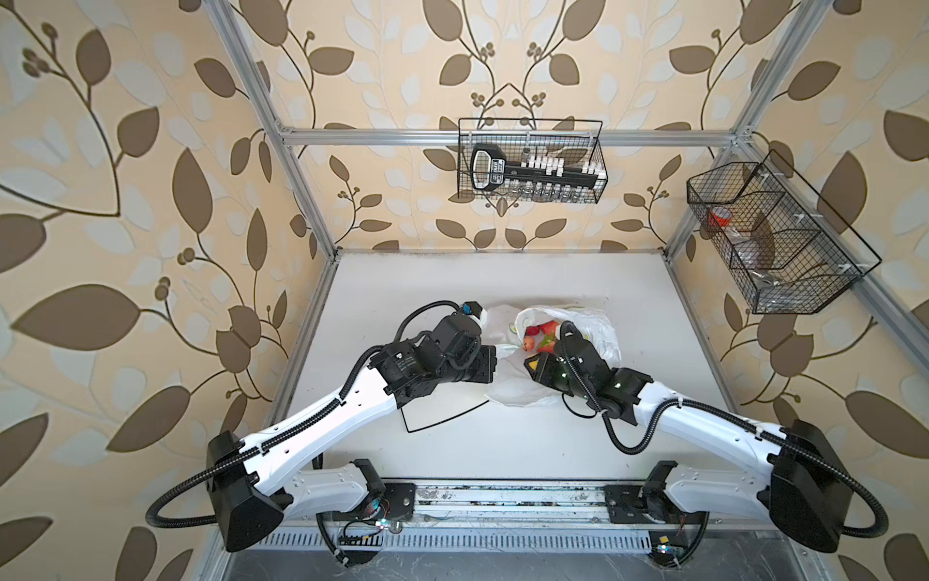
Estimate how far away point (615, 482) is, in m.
0.784
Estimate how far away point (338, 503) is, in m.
0.593
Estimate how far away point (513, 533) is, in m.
0.721
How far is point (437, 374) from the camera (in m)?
0.532
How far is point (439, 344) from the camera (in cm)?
53.7
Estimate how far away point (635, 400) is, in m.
0.557
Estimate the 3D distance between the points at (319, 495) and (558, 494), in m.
0.491
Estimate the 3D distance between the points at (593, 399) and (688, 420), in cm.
13.8
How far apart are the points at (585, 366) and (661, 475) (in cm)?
26.8
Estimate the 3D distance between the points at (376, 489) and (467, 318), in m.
0.367
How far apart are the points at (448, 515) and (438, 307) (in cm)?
43.6
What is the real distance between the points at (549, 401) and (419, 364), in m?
0.349
